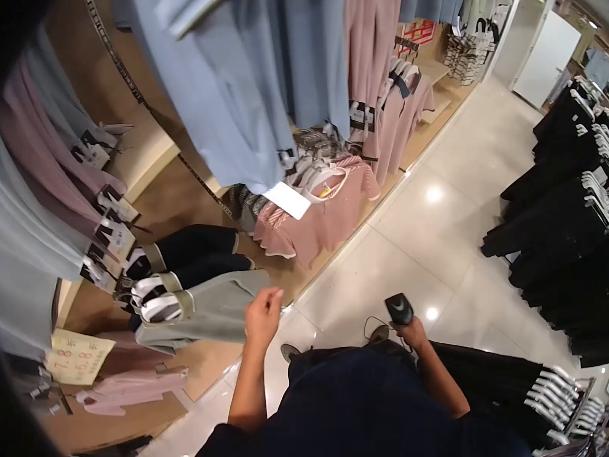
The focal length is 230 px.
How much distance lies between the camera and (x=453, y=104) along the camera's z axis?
200.8 cm

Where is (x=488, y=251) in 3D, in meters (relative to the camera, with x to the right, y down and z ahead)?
(1.500, 0.207, 1.465)

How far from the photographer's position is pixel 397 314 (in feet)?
1.951

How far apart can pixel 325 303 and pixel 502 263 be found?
1.502 metres

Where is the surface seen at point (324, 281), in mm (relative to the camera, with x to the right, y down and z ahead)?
(132, 360, 1541)

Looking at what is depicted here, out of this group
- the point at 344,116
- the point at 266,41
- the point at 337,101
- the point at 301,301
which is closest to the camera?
the point at 266,41

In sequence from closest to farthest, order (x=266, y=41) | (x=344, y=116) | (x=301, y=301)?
(x=266, y=41)
(x=344, y=116)
(x=301, y=301)

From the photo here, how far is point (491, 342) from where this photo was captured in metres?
1.178

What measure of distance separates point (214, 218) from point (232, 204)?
0.110 m

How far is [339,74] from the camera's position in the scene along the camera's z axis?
13.53 inches

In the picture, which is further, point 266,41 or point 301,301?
point 301,301

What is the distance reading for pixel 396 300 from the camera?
2.040 ft

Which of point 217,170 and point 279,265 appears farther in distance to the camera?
point 279,265

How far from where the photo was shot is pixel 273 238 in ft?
2.817

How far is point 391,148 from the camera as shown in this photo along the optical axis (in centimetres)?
111.1

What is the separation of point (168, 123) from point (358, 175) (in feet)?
2.310

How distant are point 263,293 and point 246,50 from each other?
42.9 cm

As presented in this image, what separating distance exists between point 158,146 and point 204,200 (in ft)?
1.947

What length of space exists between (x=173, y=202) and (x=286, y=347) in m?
1.168

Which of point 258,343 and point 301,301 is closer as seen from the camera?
point 258,343

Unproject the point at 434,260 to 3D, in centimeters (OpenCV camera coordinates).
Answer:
(96.6, 24.9, 153.2)

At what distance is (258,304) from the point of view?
448mm

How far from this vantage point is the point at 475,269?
4.699 feet
